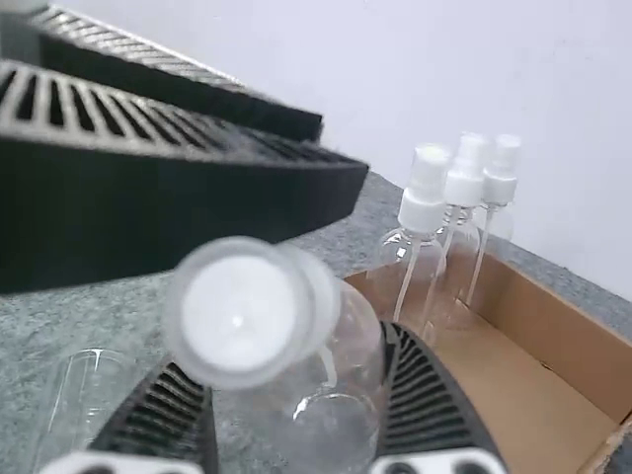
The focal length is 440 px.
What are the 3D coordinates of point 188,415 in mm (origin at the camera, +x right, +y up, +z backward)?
(-28, -36, -91)

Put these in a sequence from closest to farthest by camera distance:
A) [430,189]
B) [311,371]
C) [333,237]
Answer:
[311,371]
[430,189]
[333,237]

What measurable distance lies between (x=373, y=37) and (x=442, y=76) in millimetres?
90

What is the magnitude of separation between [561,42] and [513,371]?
283 millimetres

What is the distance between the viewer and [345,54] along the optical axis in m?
0.50

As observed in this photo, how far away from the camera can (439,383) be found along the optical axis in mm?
95

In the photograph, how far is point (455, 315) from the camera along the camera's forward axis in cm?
35.3

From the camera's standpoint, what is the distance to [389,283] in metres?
0.27

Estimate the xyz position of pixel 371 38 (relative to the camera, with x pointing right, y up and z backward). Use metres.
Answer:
(0.050, 0.214, -0.478)

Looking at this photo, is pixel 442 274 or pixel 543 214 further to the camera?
pixel 543 214

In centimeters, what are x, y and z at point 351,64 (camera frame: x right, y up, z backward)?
(2.9, 19.5, -50.1)

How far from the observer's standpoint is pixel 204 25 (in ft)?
1.98

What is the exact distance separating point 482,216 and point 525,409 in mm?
129

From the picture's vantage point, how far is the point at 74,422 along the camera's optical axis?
22.5cm

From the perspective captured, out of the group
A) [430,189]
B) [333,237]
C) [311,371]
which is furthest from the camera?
[333,237]

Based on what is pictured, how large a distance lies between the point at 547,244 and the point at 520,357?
0.17 m

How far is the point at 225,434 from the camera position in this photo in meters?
0.23

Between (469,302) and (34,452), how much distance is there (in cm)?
30.0

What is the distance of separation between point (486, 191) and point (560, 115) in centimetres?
17.4

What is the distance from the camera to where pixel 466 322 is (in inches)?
13.79

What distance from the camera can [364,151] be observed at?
21.18 inches

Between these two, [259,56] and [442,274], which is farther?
[259,56]

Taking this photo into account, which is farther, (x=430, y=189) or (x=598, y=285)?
(x=598, y=285)
